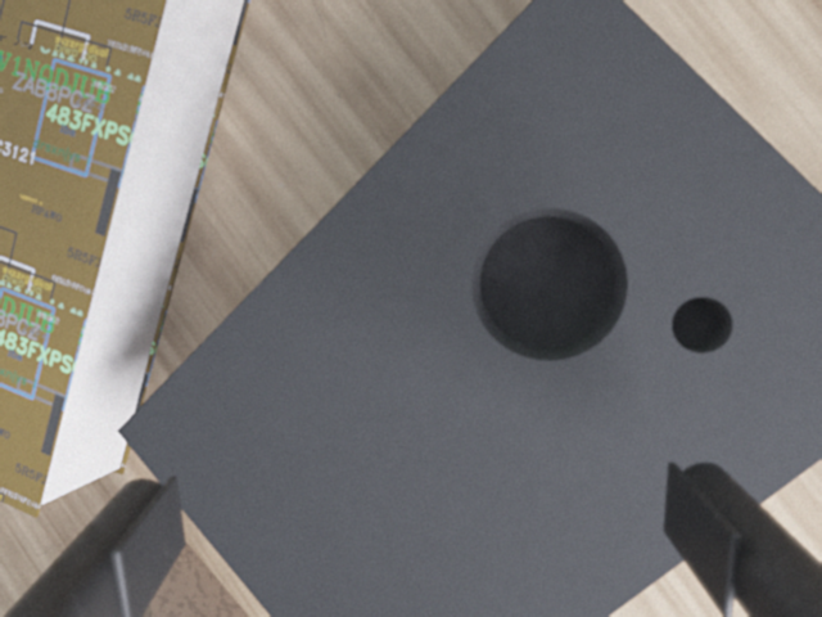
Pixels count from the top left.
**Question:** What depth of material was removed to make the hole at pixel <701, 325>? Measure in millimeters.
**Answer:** 11

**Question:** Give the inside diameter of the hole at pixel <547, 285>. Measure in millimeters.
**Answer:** 32

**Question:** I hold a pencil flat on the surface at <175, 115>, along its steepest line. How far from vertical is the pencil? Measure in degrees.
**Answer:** 0

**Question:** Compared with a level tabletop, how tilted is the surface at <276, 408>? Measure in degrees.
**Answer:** 0

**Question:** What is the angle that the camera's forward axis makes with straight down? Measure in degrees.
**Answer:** 12

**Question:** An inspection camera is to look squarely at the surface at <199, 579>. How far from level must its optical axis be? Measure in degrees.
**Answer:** 0

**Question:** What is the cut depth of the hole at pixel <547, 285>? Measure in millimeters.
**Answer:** 21

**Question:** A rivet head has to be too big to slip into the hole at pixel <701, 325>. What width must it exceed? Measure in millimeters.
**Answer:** 11

